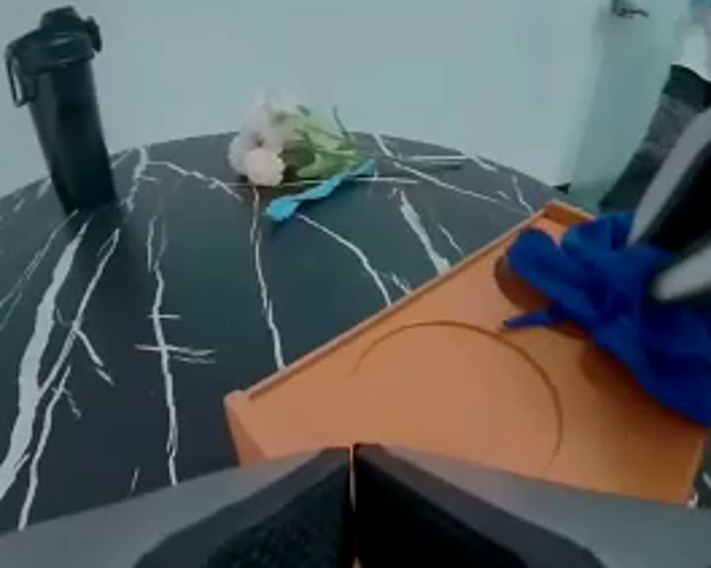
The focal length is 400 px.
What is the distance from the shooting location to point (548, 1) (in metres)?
1.275

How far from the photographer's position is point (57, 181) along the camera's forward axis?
38.5 centimetres

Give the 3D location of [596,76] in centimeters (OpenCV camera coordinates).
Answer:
(113.1, -94.0, 158.8)

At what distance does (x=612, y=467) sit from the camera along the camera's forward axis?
0.432 ft

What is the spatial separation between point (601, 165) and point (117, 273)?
233.4cm

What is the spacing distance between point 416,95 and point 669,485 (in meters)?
1.393

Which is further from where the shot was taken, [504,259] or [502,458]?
[504,259]

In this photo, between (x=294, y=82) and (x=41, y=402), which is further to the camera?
(x=294, y=82)

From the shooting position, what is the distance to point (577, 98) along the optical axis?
1.620 m

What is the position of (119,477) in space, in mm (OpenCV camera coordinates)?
(-122, 104, 187)

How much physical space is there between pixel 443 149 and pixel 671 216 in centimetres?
43.7

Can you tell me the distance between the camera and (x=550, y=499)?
7.6 cm

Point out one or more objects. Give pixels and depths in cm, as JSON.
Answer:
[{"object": "flat orange box", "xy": [472, 380], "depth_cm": 16.1}]

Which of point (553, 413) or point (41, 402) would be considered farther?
point (41, 402)

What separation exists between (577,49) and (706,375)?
1.863m

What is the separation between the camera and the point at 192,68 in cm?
95.7

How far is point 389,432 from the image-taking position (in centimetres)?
14.4

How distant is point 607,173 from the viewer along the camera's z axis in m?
2.019
